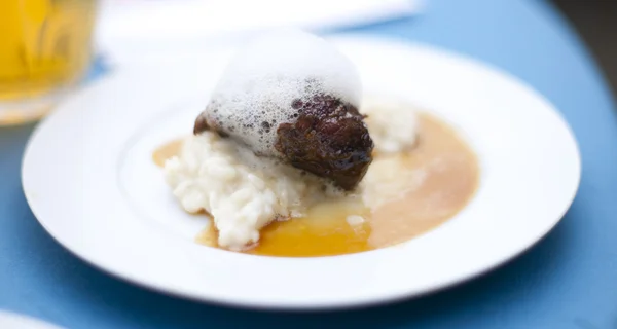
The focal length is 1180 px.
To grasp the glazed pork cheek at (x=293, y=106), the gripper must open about 6 centimeters.
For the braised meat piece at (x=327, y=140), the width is 5 centimeters.
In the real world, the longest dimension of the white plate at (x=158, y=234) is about 26 centimeters.
